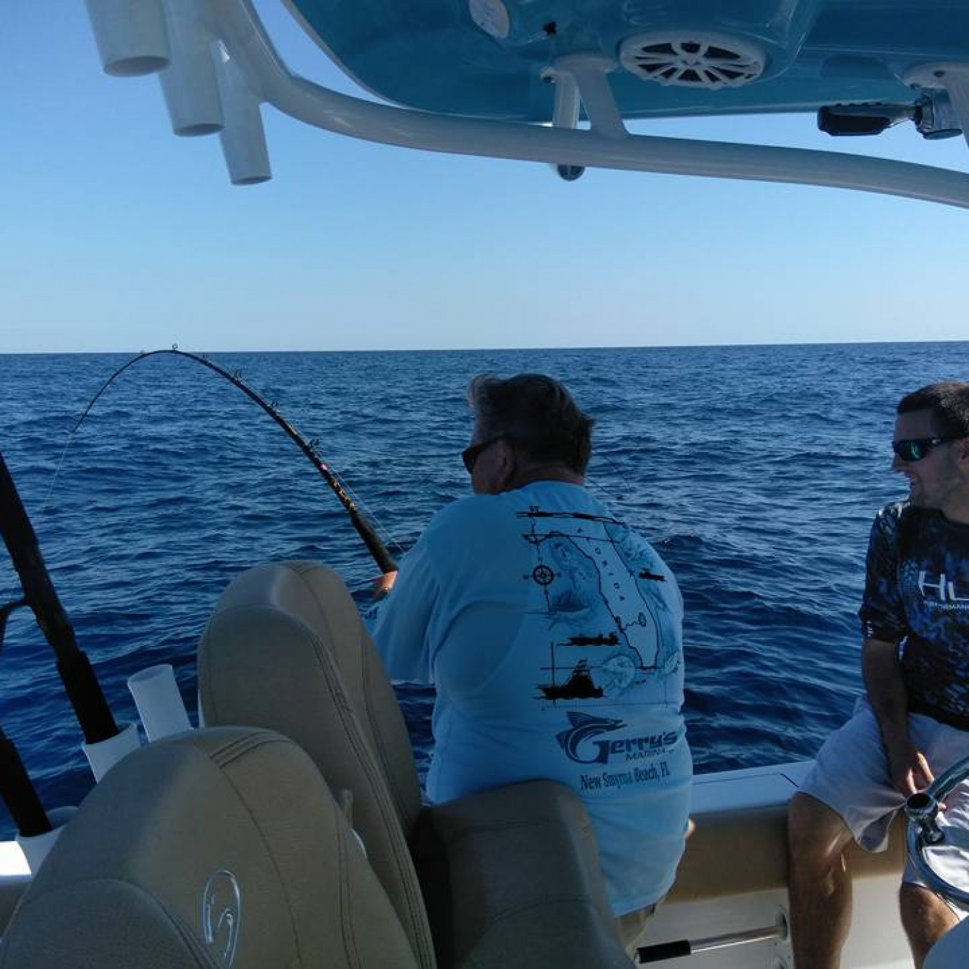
[request] Check: the white rod holder tube seen at column 241, row 128 nearer than 20 feet to camera?
[reply] Yes
[request] Can you estimate how far point column 891, row 17 is from the black sunglasses seen at column 920, row 447?
[reply] Approximately 3 feet
[request] Estimate how far point column 550, row 431 lies from the white rod holder tube seen at column 241, row 128 in the physical scene.
[reply] Approximately 2 feet
[request] Distance from point column 425, row 575 to point column 914, row 438?
[reply] Approximately 4 feet
[request] The black sunglasses seen at column 920, row 447 vs point column 550, row 431: is the first one nearer the camera?
[reply] No
